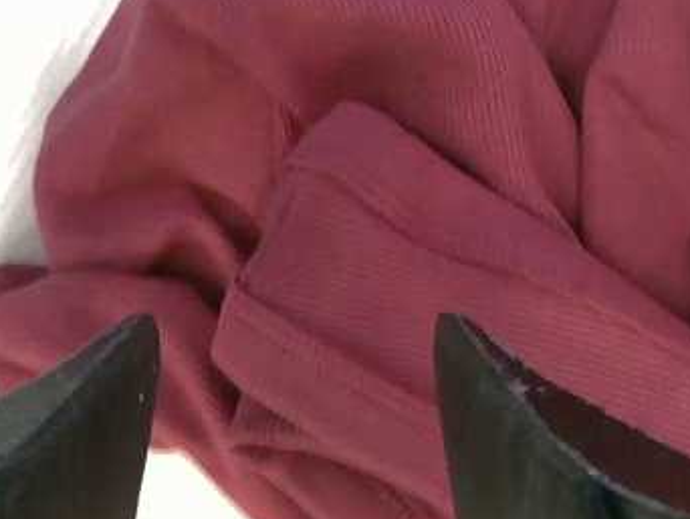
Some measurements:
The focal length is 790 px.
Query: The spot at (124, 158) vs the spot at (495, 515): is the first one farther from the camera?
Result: Yes.
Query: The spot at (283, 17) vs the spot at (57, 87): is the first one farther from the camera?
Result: No.
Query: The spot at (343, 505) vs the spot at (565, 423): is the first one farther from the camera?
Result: Yes.
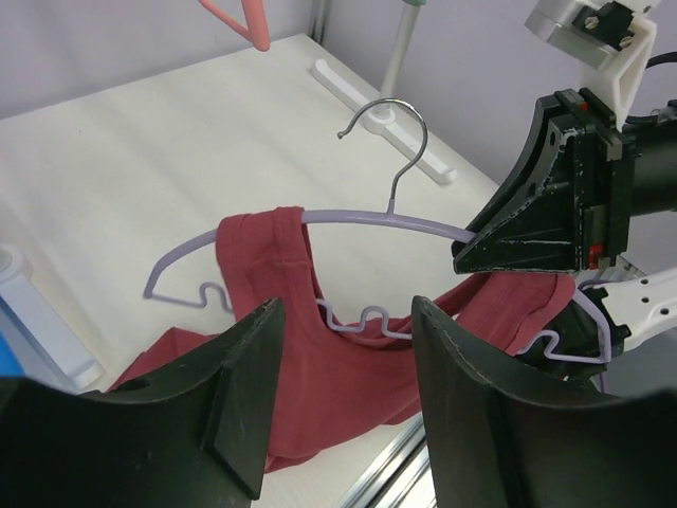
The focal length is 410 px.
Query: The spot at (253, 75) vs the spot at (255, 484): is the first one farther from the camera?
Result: Yes.
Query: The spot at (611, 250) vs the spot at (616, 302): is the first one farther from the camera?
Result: No.
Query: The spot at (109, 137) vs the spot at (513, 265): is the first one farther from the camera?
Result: Yes.
